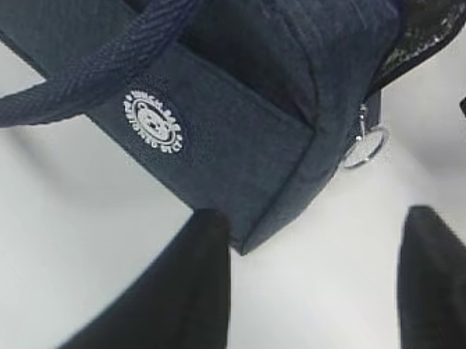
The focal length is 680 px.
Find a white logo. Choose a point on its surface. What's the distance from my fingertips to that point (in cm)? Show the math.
Where the fingertips would meet: pixel (319, 276), depth ≈ 12.0 cm
White logo: pixel (153, 121), depth ≈ 31.5 cm
Forward = object depth - fingertip depth = 31.5 - 12.0 = 19.5 cm
Right of the fingertips ≈ -7.2 cm
Down from the fingertips ≈ -1.4 cm
Distance = sqrt(forward^2 + right^2 + down^2) = sqrt(19.5^2 + (-7.2)^2 + (-1.4)^2) = 20.8 cm
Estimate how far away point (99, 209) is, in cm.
36.6
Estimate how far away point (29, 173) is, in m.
0.368
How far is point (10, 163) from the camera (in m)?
0.368
